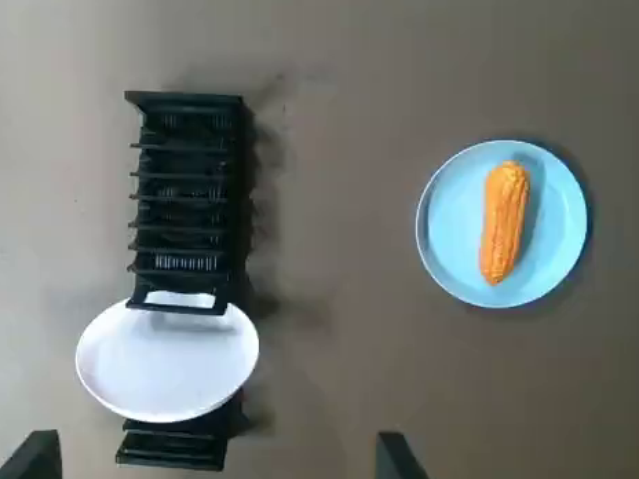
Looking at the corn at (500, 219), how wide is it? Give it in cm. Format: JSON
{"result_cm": 4.0}
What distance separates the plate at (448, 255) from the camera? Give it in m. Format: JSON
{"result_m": 0.606}
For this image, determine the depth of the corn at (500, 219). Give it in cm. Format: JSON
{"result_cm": 56.0}
